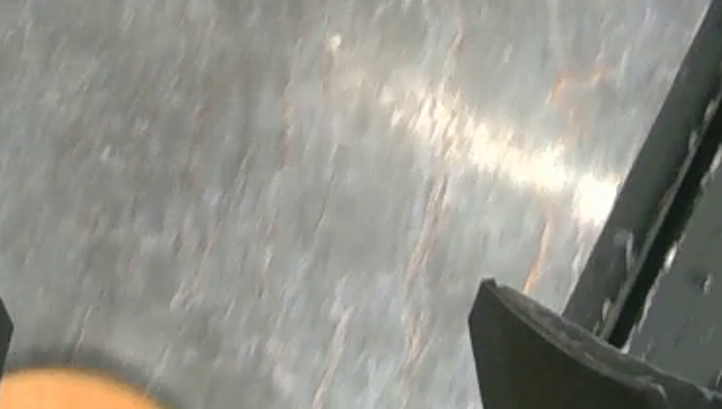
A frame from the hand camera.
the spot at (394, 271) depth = 33 cm
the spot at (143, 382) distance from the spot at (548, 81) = 19 cm
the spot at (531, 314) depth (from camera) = 13 cm
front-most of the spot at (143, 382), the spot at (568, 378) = The spot at (568, 378)
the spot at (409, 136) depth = 33 cm
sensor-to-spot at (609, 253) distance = 34 cm
